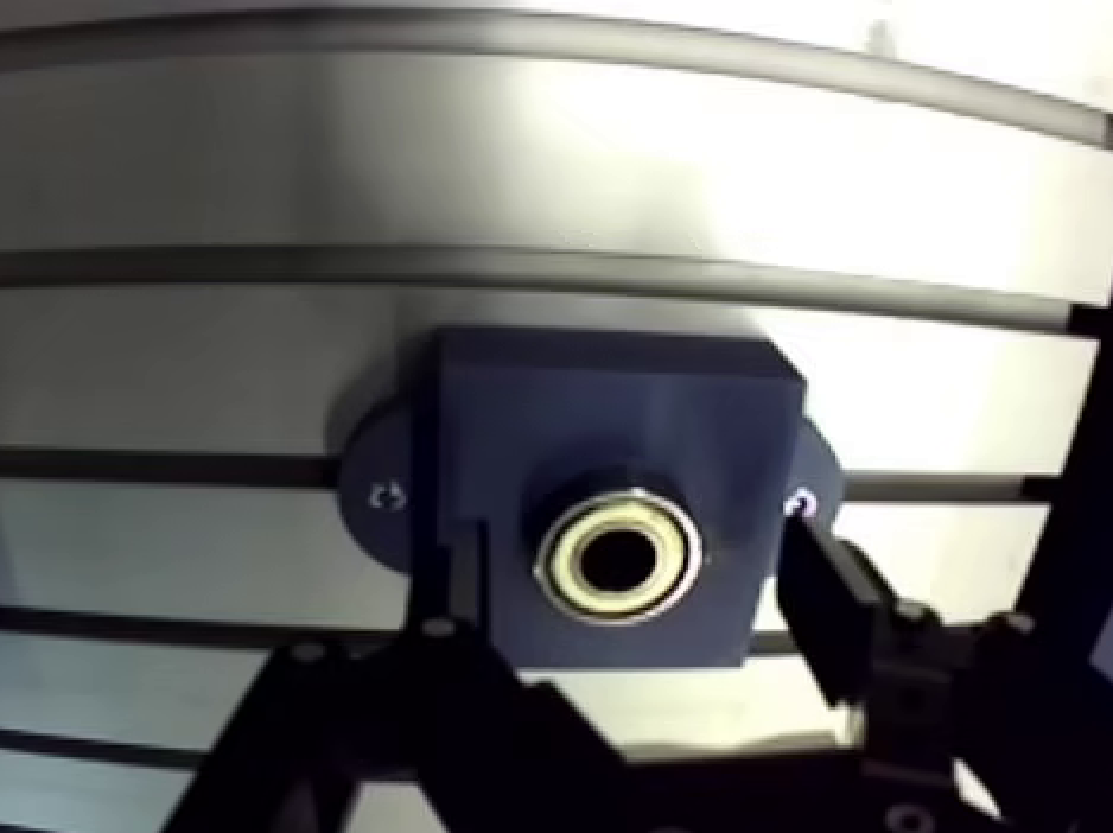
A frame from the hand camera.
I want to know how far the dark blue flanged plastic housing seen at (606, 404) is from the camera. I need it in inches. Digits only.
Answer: 7.0
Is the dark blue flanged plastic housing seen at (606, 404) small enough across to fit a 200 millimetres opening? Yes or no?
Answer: Yes.
